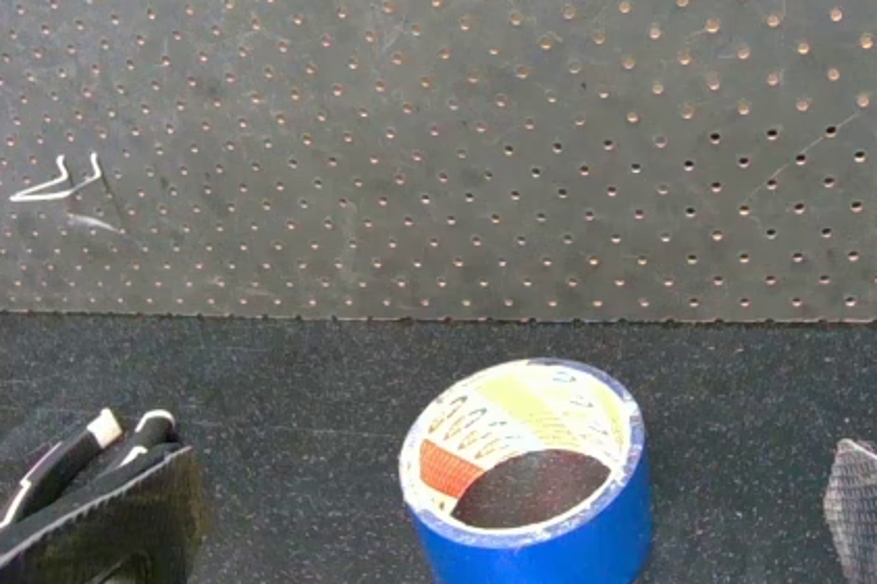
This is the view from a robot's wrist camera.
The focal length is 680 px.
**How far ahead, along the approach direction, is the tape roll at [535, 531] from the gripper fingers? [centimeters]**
7.4

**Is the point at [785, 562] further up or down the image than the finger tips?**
down

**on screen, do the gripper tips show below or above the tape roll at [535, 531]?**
above

